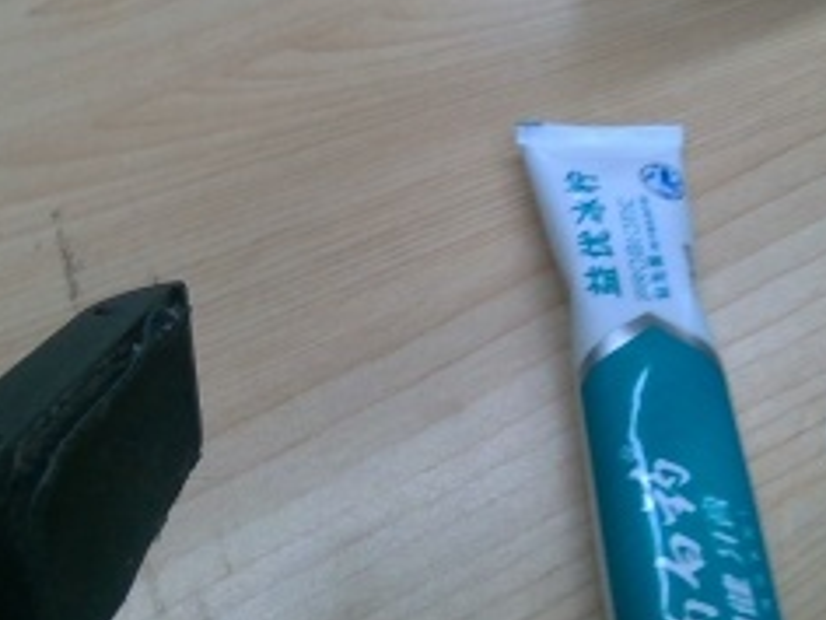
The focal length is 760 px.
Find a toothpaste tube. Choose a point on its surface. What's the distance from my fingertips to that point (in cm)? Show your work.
Where the fingertips would meet: at (502, 323), depth: about 11.4 cm
Toothpaste tube: at (687, 576), depth: about 14.2 cm
Ahead = object depth - fingertip depth = 14.2 - 11.4 = 2.8 cm
Right of the fingertips: about 3.7 cm
Down from the fingertips: about 4.9 cm
Total distance = sqrt(ahead^2 + right^2 + down^2) = sqrt(2.8^2 + 3.7^2 + 4.9^2) = 6.7 cm
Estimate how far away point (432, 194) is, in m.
0.210
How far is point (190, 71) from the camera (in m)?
0.231
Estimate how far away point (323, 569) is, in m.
0.165
